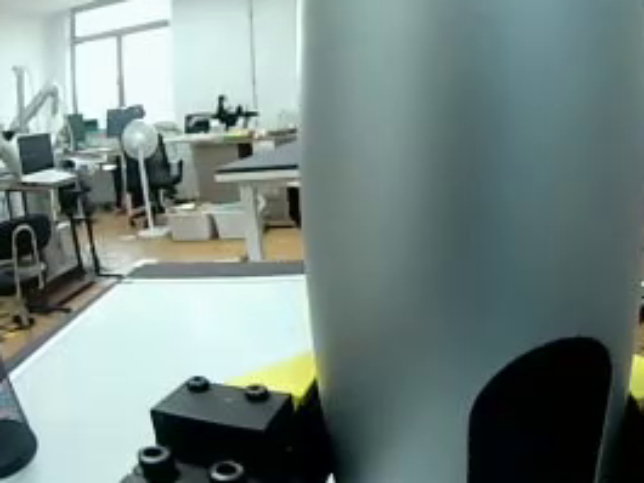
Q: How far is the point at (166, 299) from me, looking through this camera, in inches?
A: Approximately 26.9 inches.
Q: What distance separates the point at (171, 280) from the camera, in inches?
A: 30.2 inches from the camera.
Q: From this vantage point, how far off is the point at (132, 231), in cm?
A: Looks like 461.1 centimetres.
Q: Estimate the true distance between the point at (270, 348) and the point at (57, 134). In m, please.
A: 3.511 metres or so.
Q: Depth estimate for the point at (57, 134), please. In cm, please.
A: Estimated at 335.1 centimetres.
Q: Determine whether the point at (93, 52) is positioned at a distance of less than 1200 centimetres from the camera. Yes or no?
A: Yes.
